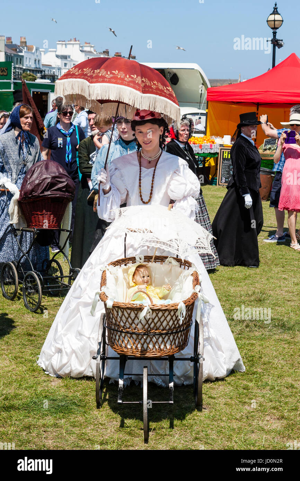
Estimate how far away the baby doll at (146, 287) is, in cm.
360.9
